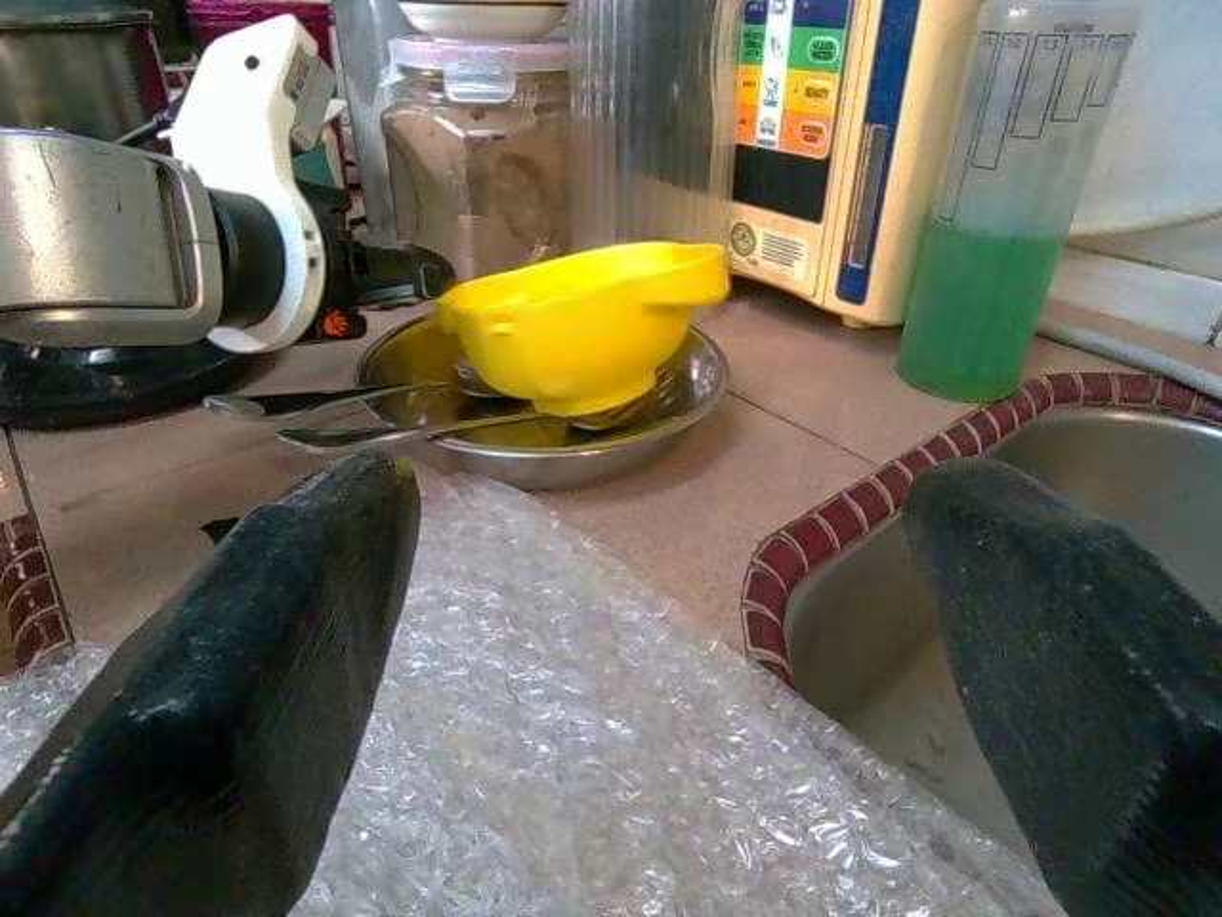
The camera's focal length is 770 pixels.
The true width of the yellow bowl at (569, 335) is 10.1 cm.
